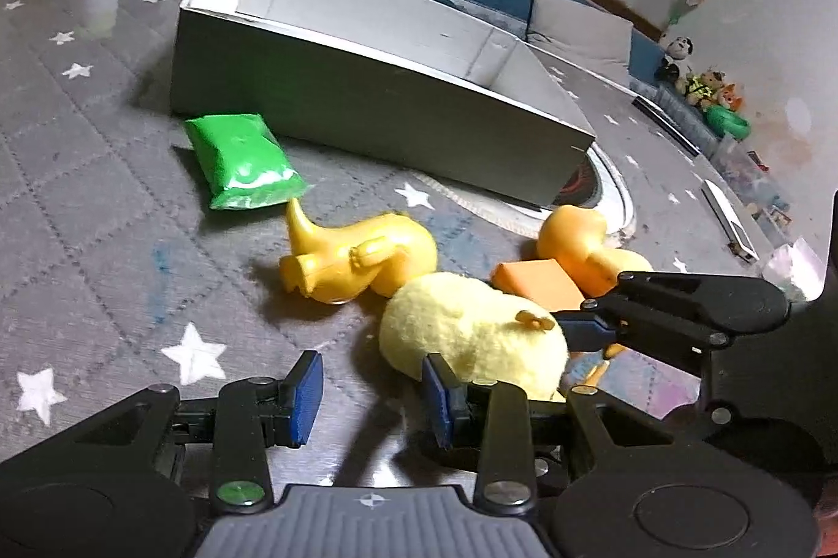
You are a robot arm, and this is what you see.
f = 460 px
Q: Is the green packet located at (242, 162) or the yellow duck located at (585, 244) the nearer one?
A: green packet
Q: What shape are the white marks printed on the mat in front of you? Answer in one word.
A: Star
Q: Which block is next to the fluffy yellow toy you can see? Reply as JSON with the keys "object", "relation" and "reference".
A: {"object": "orange block", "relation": "next to", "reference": "fluffy yellow toy"}
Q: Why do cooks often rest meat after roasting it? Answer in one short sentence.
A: Resting helps the meat keep more of its juices when it is cut.
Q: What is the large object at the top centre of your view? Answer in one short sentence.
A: It is an open grey box.
